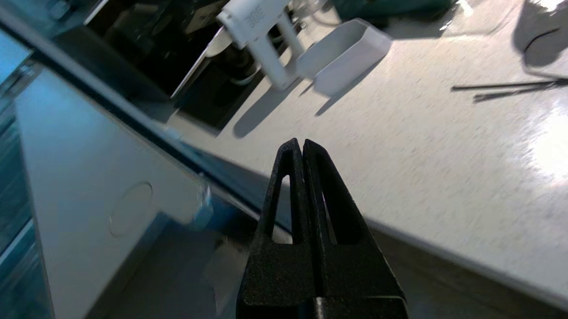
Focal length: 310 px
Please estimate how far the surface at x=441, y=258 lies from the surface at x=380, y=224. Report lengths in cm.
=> 7.6 cm.
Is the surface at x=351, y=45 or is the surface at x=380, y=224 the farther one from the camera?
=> The surface at x=351, y=45.
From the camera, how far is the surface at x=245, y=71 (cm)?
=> 69.9 cm.
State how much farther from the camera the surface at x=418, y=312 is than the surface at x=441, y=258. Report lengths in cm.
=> 68.9 cm.
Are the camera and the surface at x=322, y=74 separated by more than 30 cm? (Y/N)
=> Y.
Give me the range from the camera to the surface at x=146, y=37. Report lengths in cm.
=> 75.5 cm.
